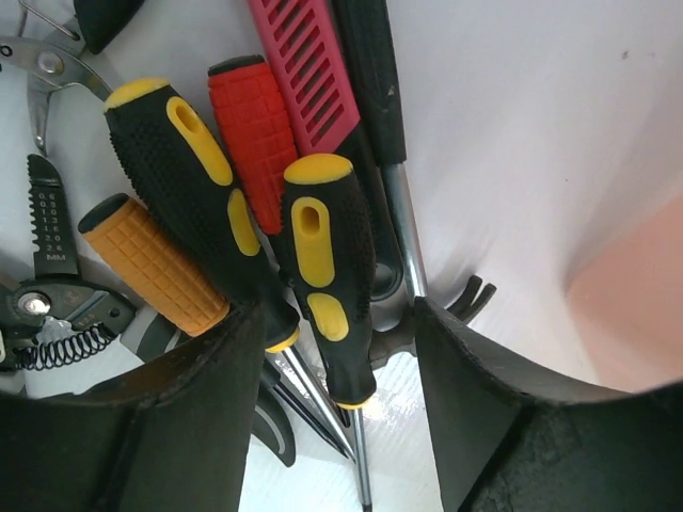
the spot at [381, 374] ↔ the spot at [275, 378] distance (cm):
5.3
the spot at [598, 131] ↔ the spot at [121, 334] distance (cm):
22.3
the spot at [36, 112] ↔ the spot at [528, 243] distance (cm):
20.3
depth of the spot at [275, 378] (cm):
18.0
the spot at [528, 243] distance from viewpoint (cm):
20.1
closest between the spot at [36, 112] and the spot at [598, 131]:
spot at [36, 112]
greater camera distance (the spot at [381, 374], the spot at [239, 28]):
spot at [381, 374]
distance camera to the spot at [121, 334] (cm):
15.4
